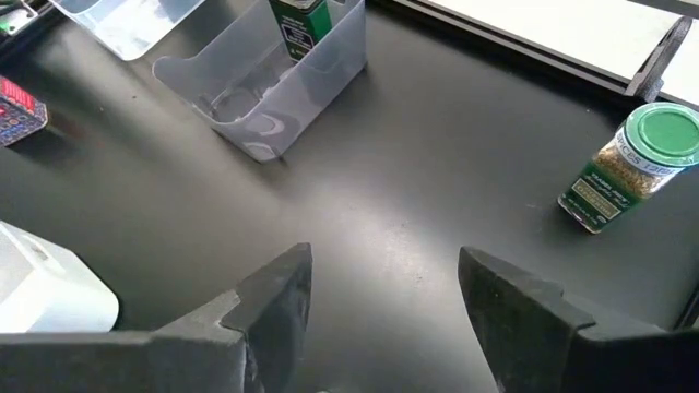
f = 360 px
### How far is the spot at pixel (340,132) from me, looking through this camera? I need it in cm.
about 37.6 centimeters

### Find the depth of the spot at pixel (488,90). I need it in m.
about 0.366 meters

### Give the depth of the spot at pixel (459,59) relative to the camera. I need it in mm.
about 390 millimeters

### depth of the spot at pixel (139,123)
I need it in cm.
about 43.5 centimeters

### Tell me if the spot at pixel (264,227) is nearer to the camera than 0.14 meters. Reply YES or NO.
NO

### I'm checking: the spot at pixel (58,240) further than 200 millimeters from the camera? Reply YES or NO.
YES

